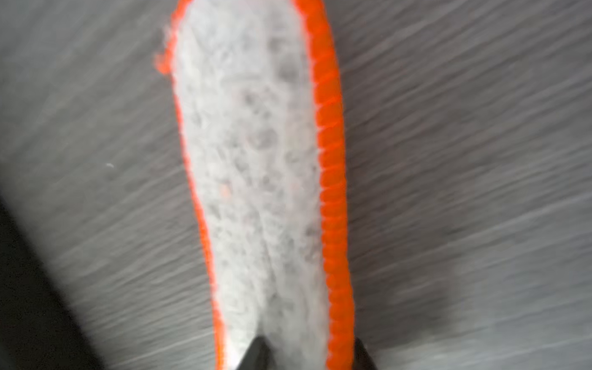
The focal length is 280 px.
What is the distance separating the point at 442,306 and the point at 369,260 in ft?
0.08

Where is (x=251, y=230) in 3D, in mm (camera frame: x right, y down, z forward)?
(-12, 12, 79)

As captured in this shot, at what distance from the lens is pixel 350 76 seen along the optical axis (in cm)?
7.7

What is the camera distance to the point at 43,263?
12.6 cm

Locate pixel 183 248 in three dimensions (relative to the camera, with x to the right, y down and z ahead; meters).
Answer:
(-0.041, 0.022, 0.105)

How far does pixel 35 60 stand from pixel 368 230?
0.413 ft

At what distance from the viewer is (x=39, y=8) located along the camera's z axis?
99 millimetres

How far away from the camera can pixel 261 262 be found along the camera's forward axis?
0.261 feet

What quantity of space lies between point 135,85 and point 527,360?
146 millimetres

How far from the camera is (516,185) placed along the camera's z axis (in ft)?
0.23

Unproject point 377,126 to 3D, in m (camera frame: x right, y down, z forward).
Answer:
(0.023, -0.015, 0.078)

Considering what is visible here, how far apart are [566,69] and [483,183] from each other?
30 mm

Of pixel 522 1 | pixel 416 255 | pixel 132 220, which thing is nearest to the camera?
pixel 522 1

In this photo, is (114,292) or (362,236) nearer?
(362,236)

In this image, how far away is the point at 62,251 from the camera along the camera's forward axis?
12.1 cm

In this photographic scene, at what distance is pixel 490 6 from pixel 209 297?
119 millimetres

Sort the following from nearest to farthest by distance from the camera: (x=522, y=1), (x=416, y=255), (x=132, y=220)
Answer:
(x=522, y=1) → (x=416, y=255) → (x=132, y=220)

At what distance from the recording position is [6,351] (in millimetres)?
111

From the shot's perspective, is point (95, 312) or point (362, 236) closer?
point (362, 236)

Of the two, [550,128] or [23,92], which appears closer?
[550,128]

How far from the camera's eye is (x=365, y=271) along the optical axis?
0.09 meters

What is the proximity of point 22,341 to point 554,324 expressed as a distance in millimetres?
186

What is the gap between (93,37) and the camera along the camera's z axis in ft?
0.31
